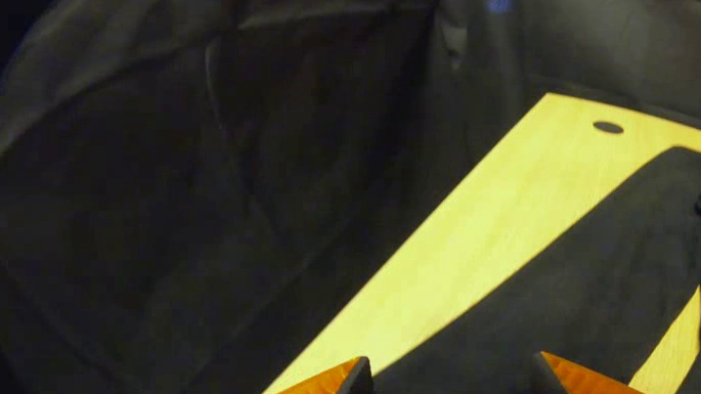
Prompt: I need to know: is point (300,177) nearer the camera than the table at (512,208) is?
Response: No

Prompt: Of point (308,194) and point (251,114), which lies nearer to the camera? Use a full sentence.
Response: Comparing point (308,194) with point (251,114), the nearer to the camera is point (251,114).

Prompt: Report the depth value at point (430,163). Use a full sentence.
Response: The camera sees point (430,163) at a depth of 0.785 m.

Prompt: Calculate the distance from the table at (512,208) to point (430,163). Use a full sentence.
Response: A straight line from the table at (512,208) to point (430,163) would be 0.542 m long.

